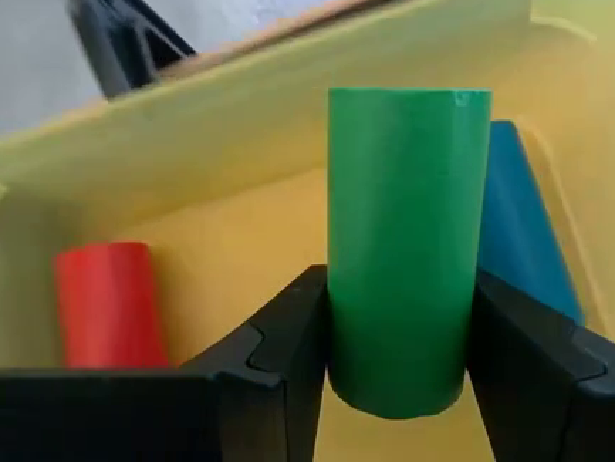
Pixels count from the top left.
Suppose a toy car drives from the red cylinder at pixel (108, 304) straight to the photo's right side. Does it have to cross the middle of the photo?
Yes.
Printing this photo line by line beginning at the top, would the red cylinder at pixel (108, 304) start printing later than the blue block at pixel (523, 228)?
Yes.
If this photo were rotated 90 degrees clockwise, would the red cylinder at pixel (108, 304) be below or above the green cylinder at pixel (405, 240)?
Above.
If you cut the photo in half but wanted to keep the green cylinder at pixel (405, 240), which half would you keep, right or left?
Right.
